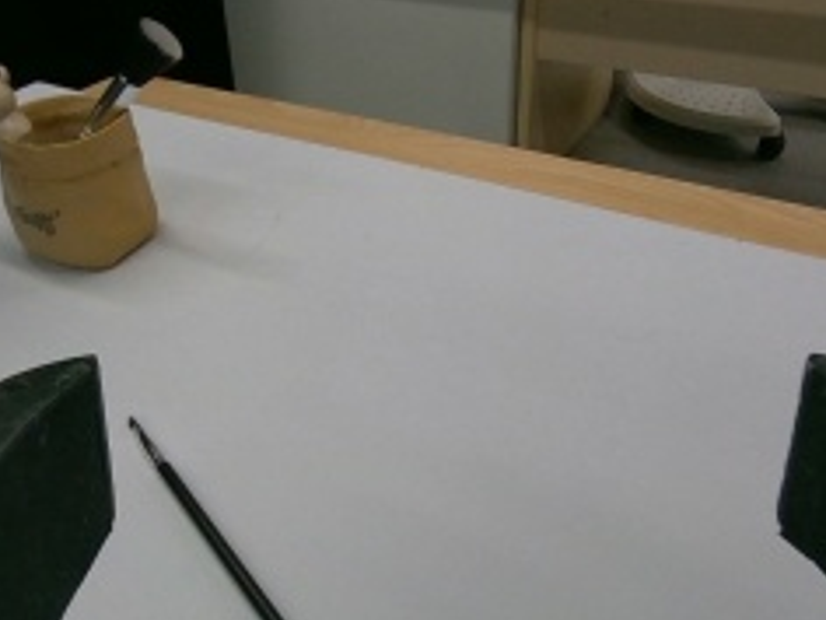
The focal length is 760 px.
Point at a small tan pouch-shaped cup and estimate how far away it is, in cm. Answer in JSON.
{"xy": [75, 190], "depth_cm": 40.1}
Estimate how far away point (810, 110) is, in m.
1.989
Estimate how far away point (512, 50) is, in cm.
150.7
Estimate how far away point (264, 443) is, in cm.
31.6
